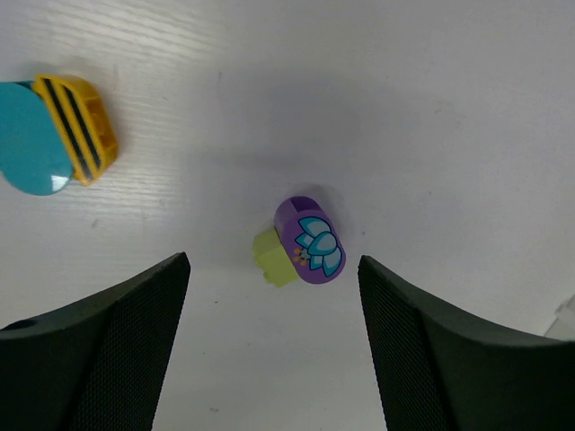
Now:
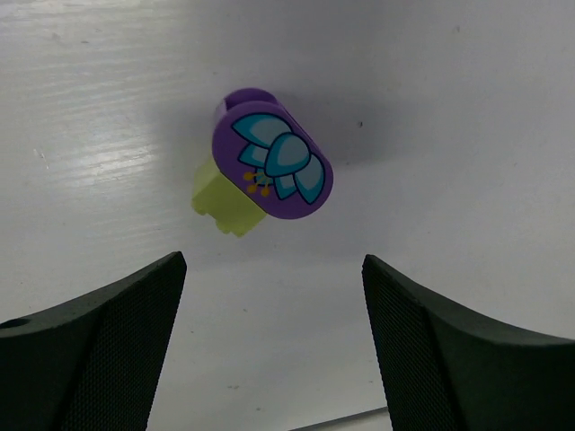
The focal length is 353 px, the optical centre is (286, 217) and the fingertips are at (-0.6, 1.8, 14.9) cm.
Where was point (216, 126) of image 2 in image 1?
[289, 218]
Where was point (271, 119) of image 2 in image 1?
[321, 222]
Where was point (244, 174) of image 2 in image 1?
[295, 249]
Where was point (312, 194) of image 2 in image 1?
[330, 271]
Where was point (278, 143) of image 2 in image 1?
[321, 236]
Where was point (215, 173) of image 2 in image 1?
[277, 245]
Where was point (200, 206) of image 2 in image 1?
[261, 262]
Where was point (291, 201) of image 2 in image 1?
[316, 272]
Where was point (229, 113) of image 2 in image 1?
[299, 213]
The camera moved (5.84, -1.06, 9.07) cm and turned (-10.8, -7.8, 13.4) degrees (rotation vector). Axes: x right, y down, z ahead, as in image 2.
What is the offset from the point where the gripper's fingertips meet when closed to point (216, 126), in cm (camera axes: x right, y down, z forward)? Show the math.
Same point in image 1: (289, 218)
Lens distortion: small
With the camera's turn undone = (289, 218) rotated by (10.8, 7.8, -13.4) degrees = (330, 144)
Disparity in x = 330 - 216 = 114 px
Pixels from centre = 330 - 286 = 44 px
Depth = (focal length * move right - pixels from centre * move ahead) / disparity = (353 * 5.84 - 44 * 9.07) / 114 = (2061.52 - 399.08) / 114 = 1662.44 / 114 = 14.6 cm
Right of the camera = (x - centre x) * depth / focal length = (216 - 286) * 14.6 / 353 = -2.9 cm
Down from the camera = (y - centre y) * depth / focal length = (126 - 217) * 14.6 / 353 = -3.8 cm
From the fingertips = (right, down, depth) - fingertips = (-2.9, -3.8, 14.6) - (-0.6, 1.8, 14.9) = (-2.3, -5.6, -0.3) cm
Between the fingers? no
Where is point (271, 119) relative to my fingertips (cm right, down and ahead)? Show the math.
Same point in image 1: (321, 222)
Lens distortion: small
With the camera's turn undone = (321, 222) rotated by (10.8, 7.8, -13.4) degrees = (364, 140)
Disparity in x = 364 - 271 = 93 px
Pixels from centre = 364 - 286 = 78 px
Depth = (focal length * move right - pixels from centre * move ahead) / disparity = (353 * 5.84 - 78 * 9.07) / 93 = (2061.52 - 707.46) / 93 = 1354.06 / 93 = 14.6 cm
Right of the camera = (x - centre x) * depth / focal length = (271 - 286) * 14.6 / 353 = -0.6 cm
Down from the camera = (y - centre y) * depth / focal length = (119 - 217) * 14.6 / 353 = -4.1 cm
From the fingertips = (right, down, depth) - fingertips = (-0.6, -4.1, 14.6) - (-0.6, 1.8, 14.9) = (0.0, -5.9, -0.3) cm
Between the fingers? no
